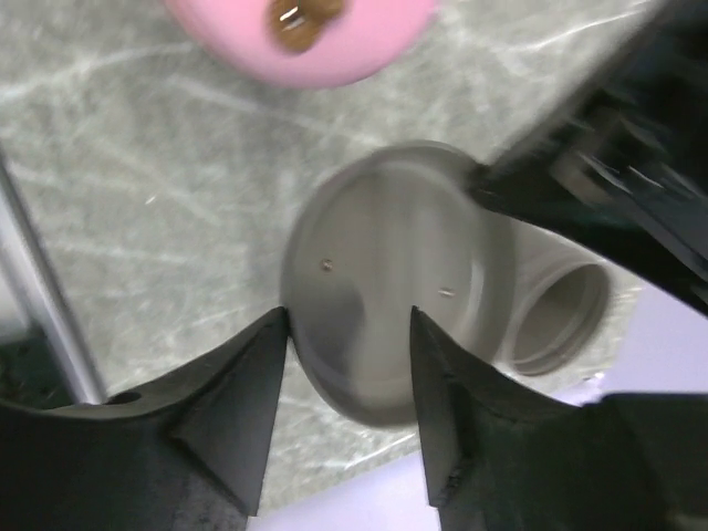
The distance between the lens and the spot at pixel [443, 68] is 35.5 cm.
The distance between the lens and the spot at pixel [621, 92] is 10.1 cm.
The distance between the lens and the spot at pixel [131, 125] is 28.3 cm.
The distance between the lens and the spot at pixel [235, 374] is 9.0 cm.
The distance between the lens and the spot at pixel [431, 134] is 38.0 cm.
